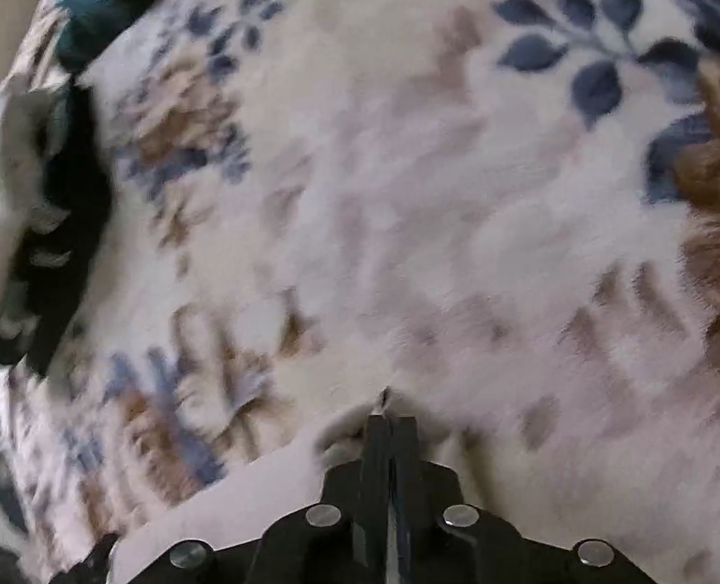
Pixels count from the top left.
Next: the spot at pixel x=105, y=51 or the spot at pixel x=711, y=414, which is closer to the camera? spot at pixel x=711, y=414
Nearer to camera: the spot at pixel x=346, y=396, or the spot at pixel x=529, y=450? spot at pixel x=529, y=450
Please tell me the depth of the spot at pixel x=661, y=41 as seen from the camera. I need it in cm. 11.4
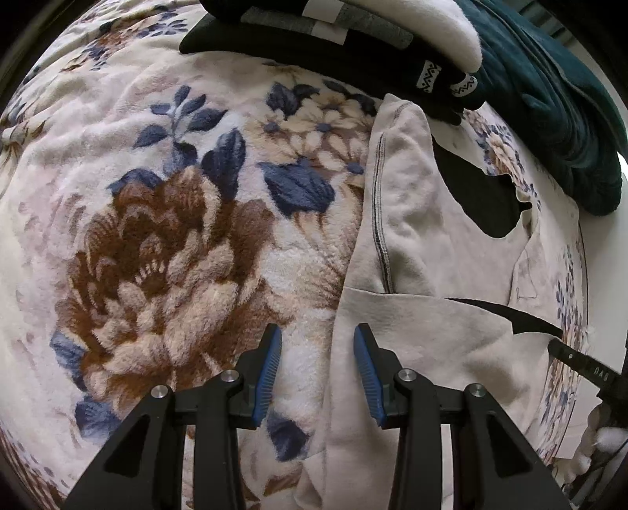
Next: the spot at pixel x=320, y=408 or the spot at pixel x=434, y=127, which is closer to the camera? spot at pixel x=320, y=408
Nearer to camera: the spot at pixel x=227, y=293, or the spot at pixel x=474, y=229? spot at pixel x=227, y=293
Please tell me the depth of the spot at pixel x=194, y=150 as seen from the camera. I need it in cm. 12.1
